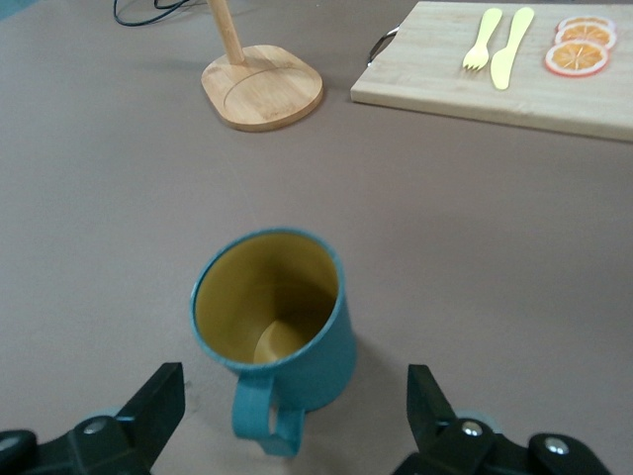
(1) Next: the spot at [161, 68] or the spot at [364, 236], which is closer to the camera?
Solution: The spot at [364, 236]
(2) Work out how far the cup at pixel [276, 328] is from the camera's viewpoint.
Solution: 285 mm
(3) Can you tell me which is farther away, the spot at [27, 432] or the spot at [288, 334]?
Solution: The spot at [288, 334]
(4) I'd like the distance from the camera to the spot at [301, 37].
Solution: 594 mm
(5) depth from camera for the spot at [575, 60]
Solution: 399 mm
(6) Can you tell how far the spot at [157, 168] is from the camera?
Solution: 444 mm
